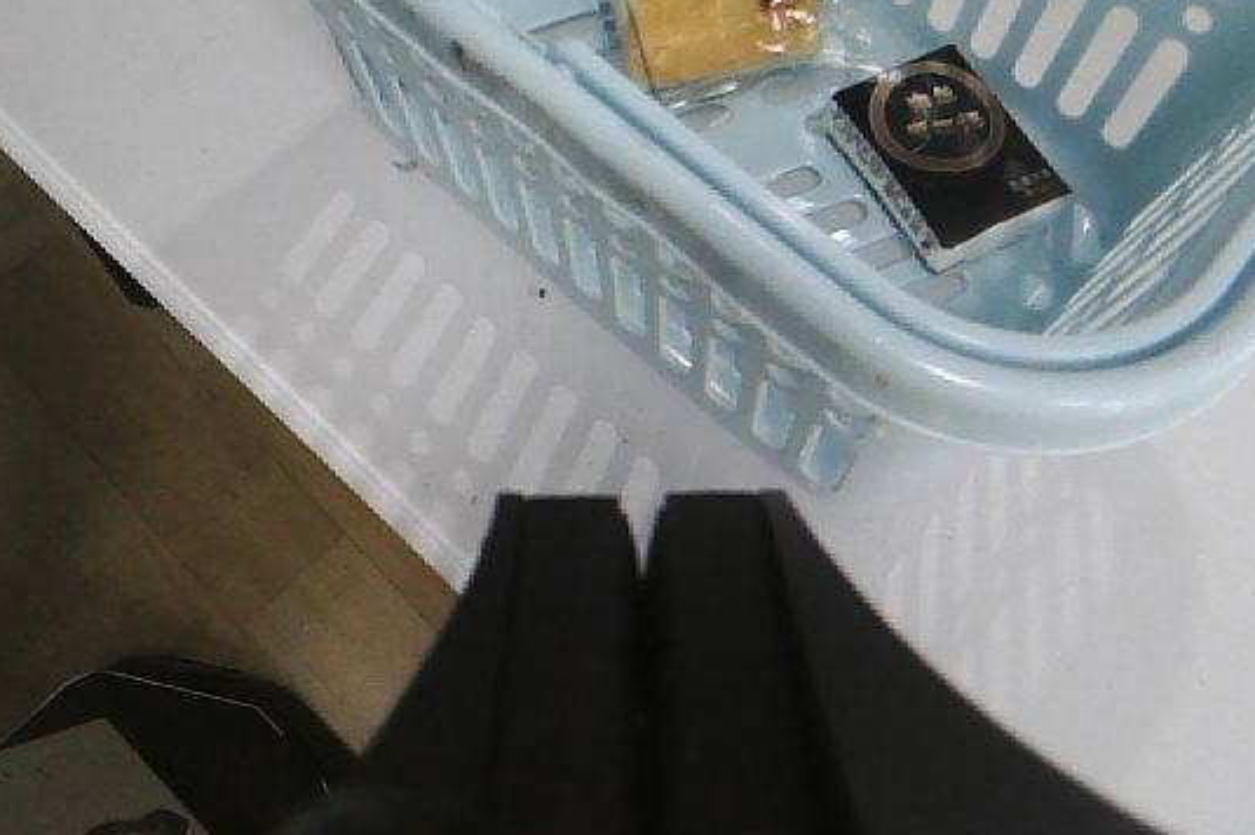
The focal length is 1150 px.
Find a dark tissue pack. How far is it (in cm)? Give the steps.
Pixel: (923, 130)
Edges: (885, 75), (1008, 241)
Size in pixels = sqrt((1008 - 885)**2 + (241 - 75)**2) = 207 px
Real size ~ 7.4 cm
Distance from the camera = focal length * real size / size in pixels = 1150 * 7.4 / 207 = 41.1 cm
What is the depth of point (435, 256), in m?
0.424
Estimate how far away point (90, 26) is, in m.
0.470
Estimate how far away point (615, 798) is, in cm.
7.2
